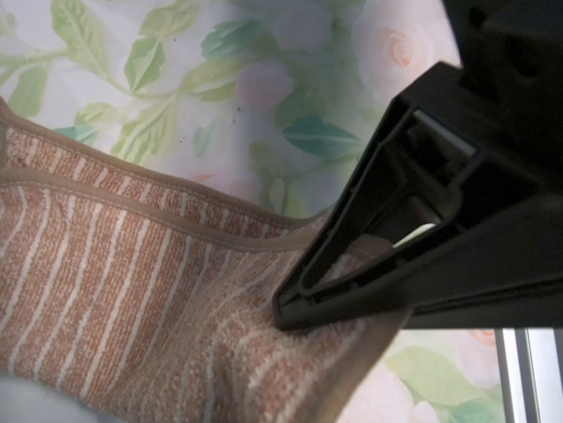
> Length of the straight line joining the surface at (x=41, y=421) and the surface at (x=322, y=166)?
213 millimetres.
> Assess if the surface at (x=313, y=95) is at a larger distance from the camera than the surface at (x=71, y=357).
Yes.
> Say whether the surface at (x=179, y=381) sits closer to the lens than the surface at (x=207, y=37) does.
Yes.
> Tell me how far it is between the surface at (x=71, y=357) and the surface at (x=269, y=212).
133 millimetres.
